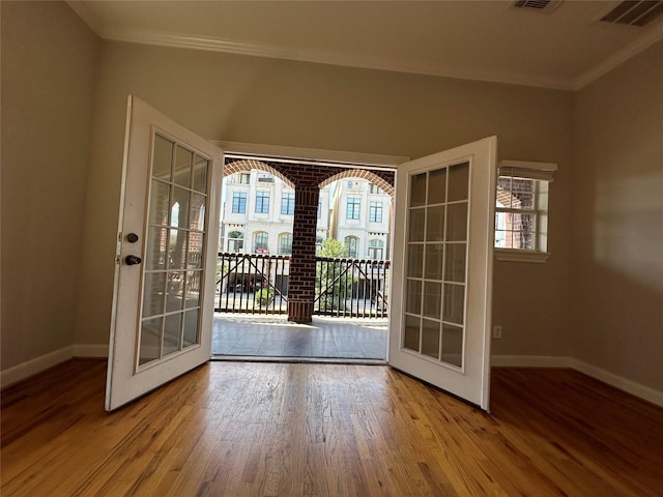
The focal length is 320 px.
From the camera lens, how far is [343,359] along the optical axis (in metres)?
2.96

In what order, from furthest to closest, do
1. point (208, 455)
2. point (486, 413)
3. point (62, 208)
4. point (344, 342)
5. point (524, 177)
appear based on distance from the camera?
point (344, 342), point (524, 177), point (62, 208), point (486, 413), point (208, 455)

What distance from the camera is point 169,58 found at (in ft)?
9.12

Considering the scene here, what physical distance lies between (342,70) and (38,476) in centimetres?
328

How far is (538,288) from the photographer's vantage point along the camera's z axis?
300 centimetres

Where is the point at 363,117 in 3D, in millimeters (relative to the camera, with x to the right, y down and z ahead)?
(289, -1198, 2920)

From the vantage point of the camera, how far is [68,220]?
8.25 feet

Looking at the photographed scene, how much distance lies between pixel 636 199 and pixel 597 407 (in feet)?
5.37

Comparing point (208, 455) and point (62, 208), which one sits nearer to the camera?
point (208, 455)

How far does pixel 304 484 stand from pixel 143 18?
3372mm

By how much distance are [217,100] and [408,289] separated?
7.73 feet

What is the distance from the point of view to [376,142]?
2.92 meters

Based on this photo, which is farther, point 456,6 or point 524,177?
point 524,177

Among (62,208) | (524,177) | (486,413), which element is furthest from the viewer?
(524,177)

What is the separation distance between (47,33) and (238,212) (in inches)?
663

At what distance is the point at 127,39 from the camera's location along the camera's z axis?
2742 mm

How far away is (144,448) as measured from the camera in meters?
1.51

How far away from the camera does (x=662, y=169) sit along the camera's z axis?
2.37 metres

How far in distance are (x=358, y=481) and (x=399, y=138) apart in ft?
8.57

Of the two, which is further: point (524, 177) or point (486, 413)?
point (524, 177)

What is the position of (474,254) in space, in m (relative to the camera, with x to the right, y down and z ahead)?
(1.02, 0.04, 2.26)

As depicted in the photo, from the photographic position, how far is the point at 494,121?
3.04m

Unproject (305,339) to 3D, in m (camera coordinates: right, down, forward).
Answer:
(-0.31, 1.07, 3.78)
